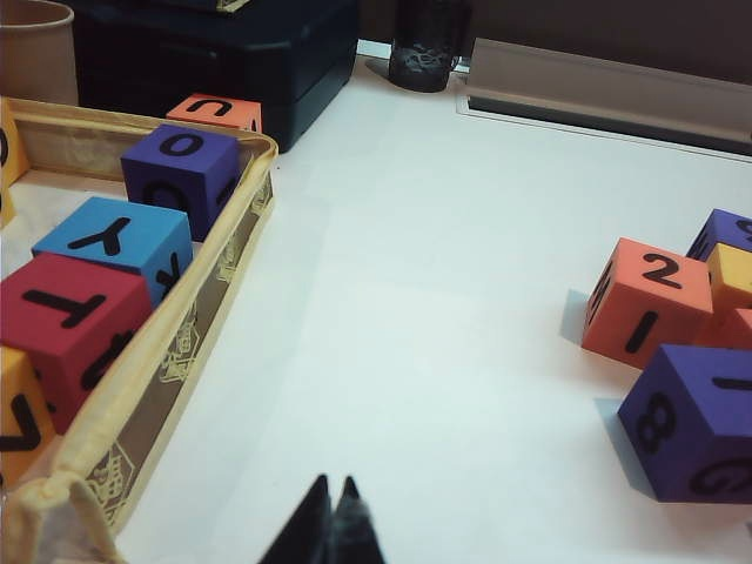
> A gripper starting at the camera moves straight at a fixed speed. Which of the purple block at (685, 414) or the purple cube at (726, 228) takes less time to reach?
the purple block
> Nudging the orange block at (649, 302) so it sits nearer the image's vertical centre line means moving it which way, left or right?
left
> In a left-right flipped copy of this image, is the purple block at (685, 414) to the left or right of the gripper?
left
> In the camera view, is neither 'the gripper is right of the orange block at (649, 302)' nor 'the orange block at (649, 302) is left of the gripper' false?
no
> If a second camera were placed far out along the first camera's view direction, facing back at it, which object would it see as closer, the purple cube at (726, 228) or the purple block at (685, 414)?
the purple cube
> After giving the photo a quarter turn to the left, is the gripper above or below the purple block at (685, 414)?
below
